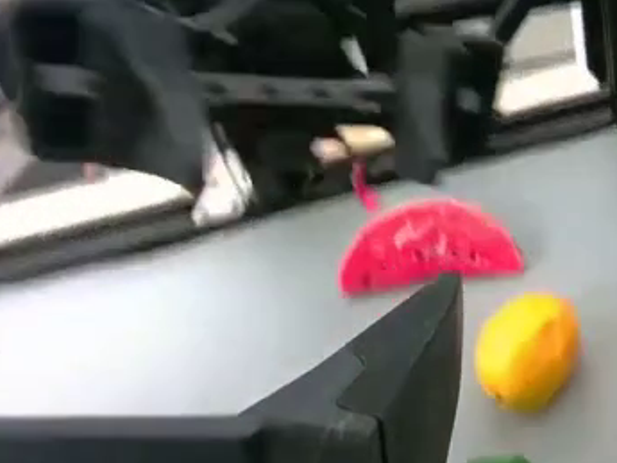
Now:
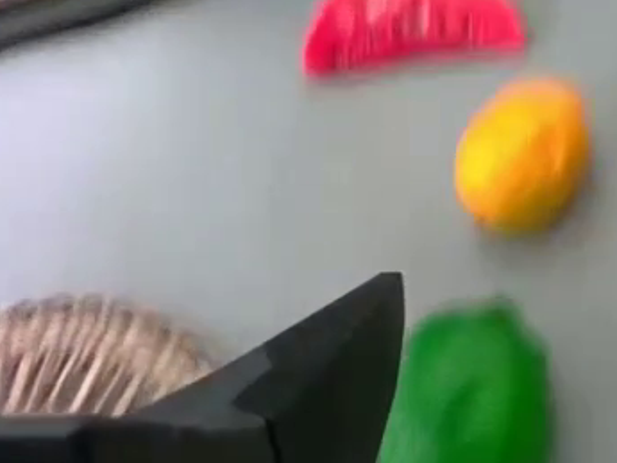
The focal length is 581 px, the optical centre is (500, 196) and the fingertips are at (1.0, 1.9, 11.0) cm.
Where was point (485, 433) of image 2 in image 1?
out of view
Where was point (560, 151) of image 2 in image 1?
[560, 340]
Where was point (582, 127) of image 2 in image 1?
[574, 324]
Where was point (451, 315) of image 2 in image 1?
out of view
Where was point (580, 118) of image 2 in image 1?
[573, 317]
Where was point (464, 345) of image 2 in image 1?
out of view
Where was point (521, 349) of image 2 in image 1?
out of view
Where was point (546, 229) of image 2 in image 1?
[547, 407]
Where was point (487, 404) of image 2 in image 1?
out of view
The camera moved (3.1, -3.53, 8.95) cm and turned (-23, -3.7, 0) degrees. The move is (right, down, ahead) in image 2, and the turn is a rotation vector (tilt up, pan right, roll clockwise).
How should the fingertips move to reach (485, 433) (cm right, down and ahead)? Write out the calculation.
Match in image 1: out of view, so can't triangulate
Estimated depth ~ 18.9 cm
Right of the camera = (x - centre x) * depth / focal length = (485 - 500) * 18.9 / 581 = -0.5 cm
Down from the camera = (y - centre y) * depth / focal length = (433 - 196) * 18.9 / 581 = 7.7 cm
From the fingertips = (right, down, depth) - fingertips = (-0.5, 7.7, 18.9) - (1.0, 1.9, 11.0) = (-1.5, 5.8, 7.9) cm
Between the fingers? no
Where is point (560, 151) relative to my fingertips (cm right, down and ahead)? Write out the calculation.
Match in image 1: (560, 340)
Lens distortion: small
Without the rotation = (560, 340) rotated by (23, 3.7, 0) degrees = (597, 103)
Parallax in y = 103 - 151 = -48 px
Pixels from centre = 103 - 196 = -93 px
Depth = (focal length * move down - pixels from centre * move ahead) / parallax = (581 * (-3.53) - (-93) * 8.95) / (-48) = (-2050.93 - (-832.35)) / (-48) = -1218.58 / (-48) = 25.4 cm
Right of the camera = (x - centre x) * depth / focal length = (560 - 500) * 25.4 / 581 = 2.6 cm
Down from the camera = (y - centre y) * depth / focal length = (151 - 196) * 25.4 / 581 = -2.0 cm
From the fingertips = (right, down, depth) - fingertips = (2.6, -2.0, 25.4) - (1.0, 1.9, 11.0) = (1.6, -3.9, 14.4) cm
Between the fingers? no
